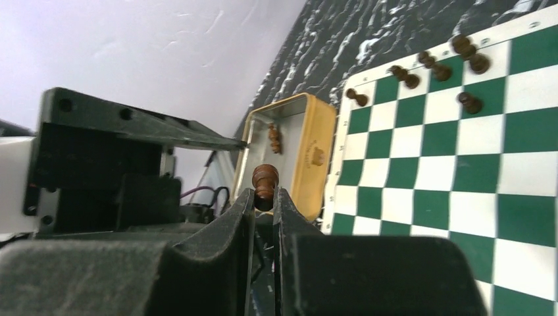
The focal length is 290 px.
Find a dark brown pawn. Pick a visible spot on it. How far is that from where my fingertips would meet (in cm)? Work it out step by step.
Where the fingertips would meet: pixel (264, 194), depth ~ 14.9 cm
Dark brown pawn: pixel (361, 99), depth ~ 38.6 cm
Forward = object depth - fingertip depth = 38.6 - 14.9 = 23.7 cm
Right of the fingertips ~ 11.9 cm
Down from the fingertips ~ -10.1 cm
Distance = sqrt(forward**2 + right**2 + down**2) = sqrt(23.7**2 + 11.9**2 + (-10.1)**2) = 28.4 cm
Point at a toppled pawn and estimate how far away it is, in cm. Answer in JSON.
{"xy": [411, 79], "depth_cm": 32.5}
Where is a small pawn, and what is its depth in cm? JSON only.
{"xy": [440, 69], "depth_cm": 29.6}
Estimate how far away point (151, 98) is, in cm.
65.8
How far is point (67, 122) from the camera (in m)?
0.17
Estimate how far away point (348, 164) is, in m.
0.39
